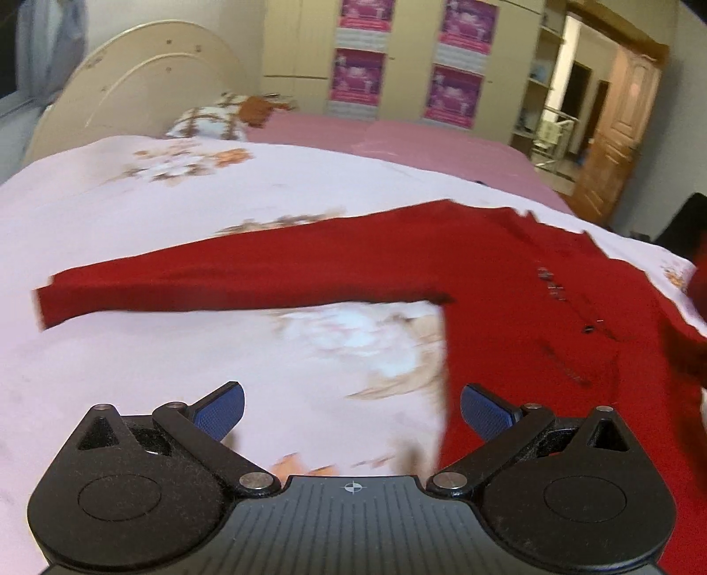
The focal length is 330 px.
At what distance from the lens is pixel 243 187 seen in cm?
37.0

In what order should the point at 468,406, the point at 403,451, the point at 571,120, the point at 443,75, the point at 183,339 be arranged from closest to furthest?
the point at 468,406 → the point at 403,451 → the point at 183,339 → the point at 443,75 → the point at 571,120

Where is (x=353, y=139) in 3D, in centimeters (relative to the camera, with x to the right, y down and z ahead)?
(-0.8, -80.0, 144.1)

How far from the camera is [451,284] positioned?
0.881ft

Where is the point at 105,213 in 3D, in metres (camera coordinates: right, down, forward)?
(-0.298, -0.112, 0.302)

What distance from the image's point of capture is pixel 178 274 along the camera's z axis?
23.1cm

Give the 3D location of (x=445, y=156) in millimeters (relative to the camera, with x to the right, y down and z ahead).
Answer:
(393, -652, 1293)

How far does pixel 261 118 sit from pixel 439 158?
3.476 ft

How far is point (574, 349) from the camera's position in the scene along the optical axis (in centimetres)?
23.7

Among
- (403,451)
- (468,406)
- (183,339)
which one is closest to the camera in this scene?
(468,406)

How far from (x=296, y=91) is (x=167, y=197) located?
241.7 centimetres

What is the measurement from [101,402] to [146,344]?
0.05 m

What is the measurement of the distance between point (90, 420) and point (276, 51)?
2791 mm

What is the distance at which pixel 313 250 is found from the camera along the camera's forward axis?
0.28 m

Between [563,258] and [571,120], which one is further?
[571,120]

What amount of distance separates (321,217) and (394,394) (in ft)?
0.69

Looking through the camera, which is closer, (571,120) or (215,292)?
(215,292)

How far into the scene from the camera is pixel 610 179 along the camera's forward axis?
7.075 ft

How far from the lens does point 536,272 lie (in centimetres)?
30.9

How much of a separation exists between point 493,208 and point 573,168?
16.343ft

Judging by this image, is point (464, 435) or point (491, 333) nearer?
point (464, 435)

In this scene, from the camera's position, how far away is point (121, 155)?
44.0 centimetres

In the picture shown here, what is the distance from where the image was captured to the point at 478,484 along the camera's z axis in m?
0.06
